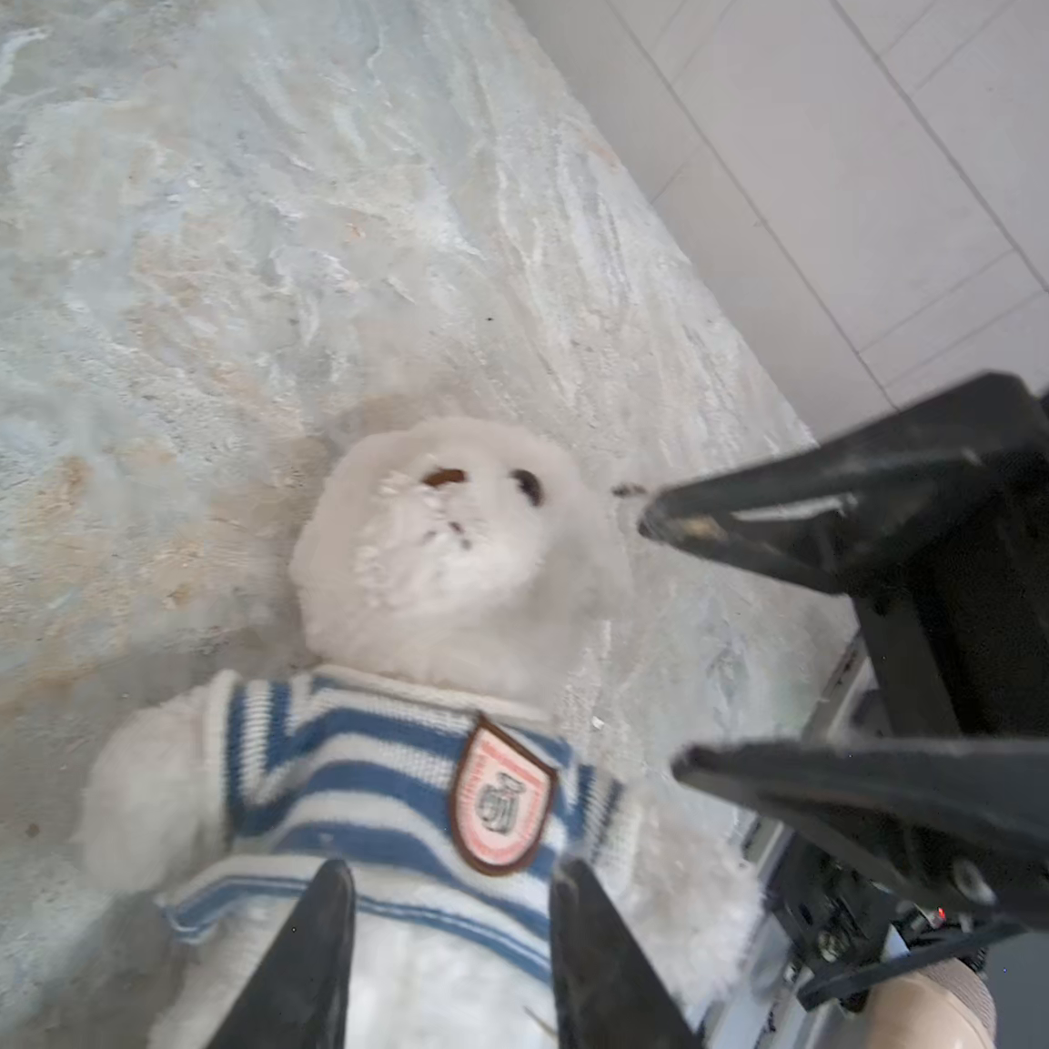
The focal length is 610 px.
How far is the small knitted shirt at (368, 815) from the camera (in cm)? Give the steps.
Actual span ≈ 12.4 cm
Endpoints: (224, 800), (630, 844)
Span in the image = sqrt((630 - 224)^2 + (844 - 800)^2) = 408 px
Distance = focal length * actual span / span in the image = 610 * 12.4 / 408 = 18.5 cm
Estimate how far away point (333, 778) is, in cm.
17.4
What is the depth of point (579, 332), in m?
0.447
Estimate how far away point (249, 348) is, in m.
0.308
